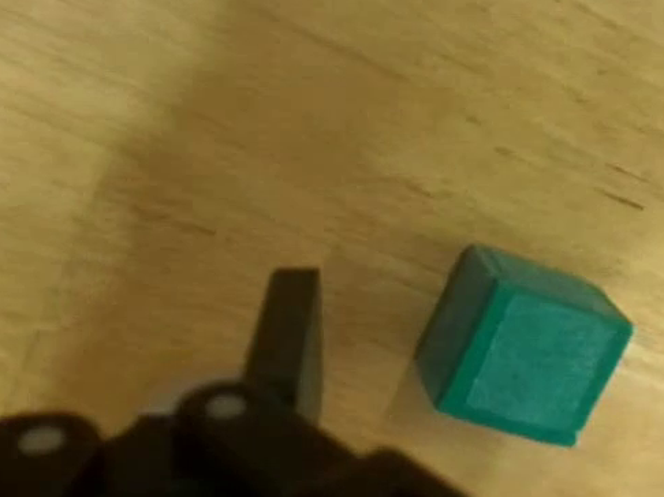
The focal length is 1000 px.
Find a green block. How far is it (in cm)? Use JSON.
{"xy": [529, 354], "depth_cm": 22.0}
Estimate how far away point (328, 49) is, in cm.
21.1
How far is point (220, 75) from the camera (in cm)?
20.9
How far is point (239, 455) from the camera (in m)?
0.105
